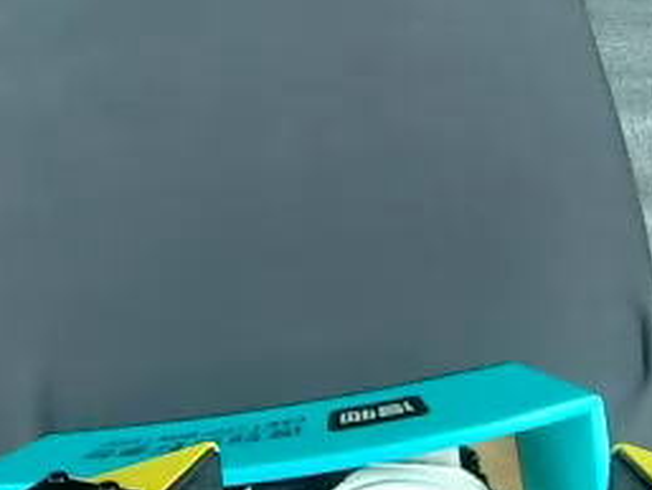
Operator: In terms of distance to the camera, which is greater: the spot at (x=79, y=161) or the spot at (x=498, y=432)?
Robot: The spot at (x=79, y=161)
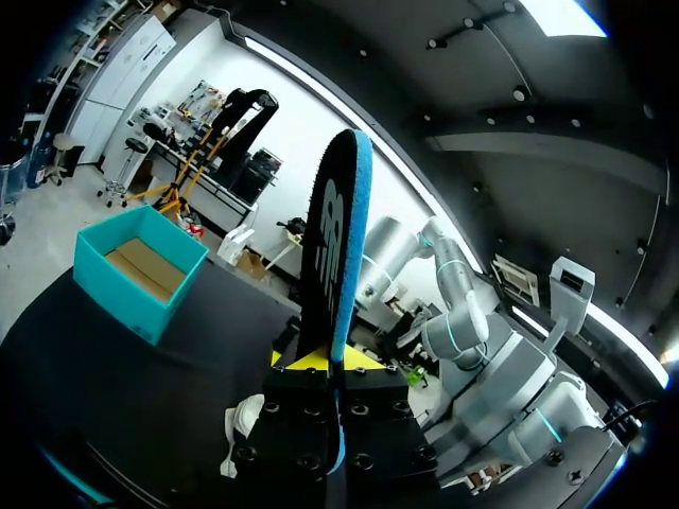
Operator: In terms of distance to the camera, which is greater: the spot at (x=315, y=136) or the spot at (x=202, y=276)?
Robot: The spot at (x=315, y=136)
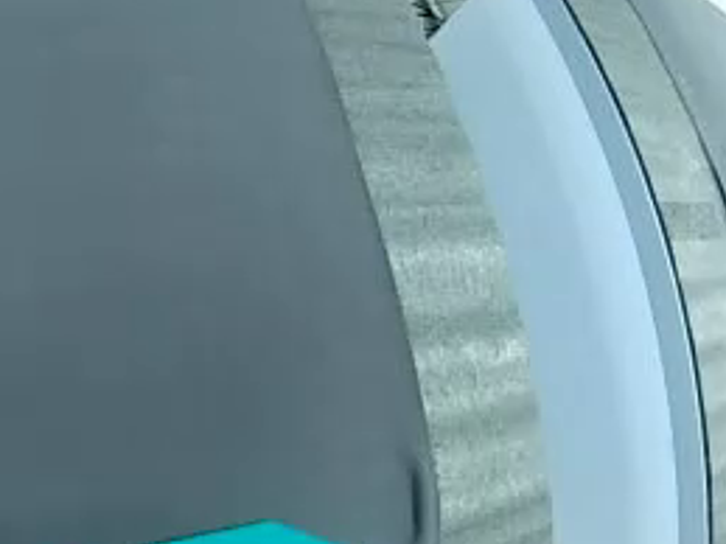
Operator: In terms of distance to the camera, which is greater: the spot at (x=399, y=60) or the spot at (x=494, y=525)?
Robot: The spot at (x=399, y=60)
